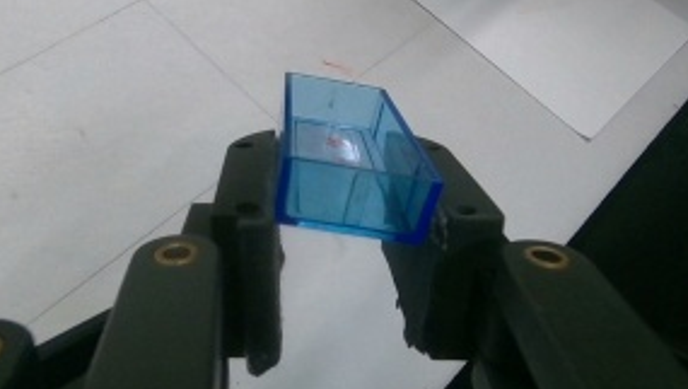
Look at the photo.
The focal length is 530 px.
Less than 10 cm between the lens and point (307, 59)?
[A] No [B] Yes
A
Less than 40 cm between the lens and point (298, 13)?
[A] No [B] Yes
B
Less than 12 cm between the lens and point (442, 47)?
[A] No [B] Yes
A
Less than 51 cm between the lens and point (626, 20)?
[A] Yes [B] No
A
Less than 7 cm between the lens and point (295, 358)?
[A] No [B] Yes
A
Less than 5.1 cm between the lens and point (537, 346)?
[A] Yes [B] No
B
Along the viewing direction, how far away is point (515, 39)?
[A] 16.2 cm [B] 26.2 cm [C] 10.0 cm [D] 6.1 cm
B
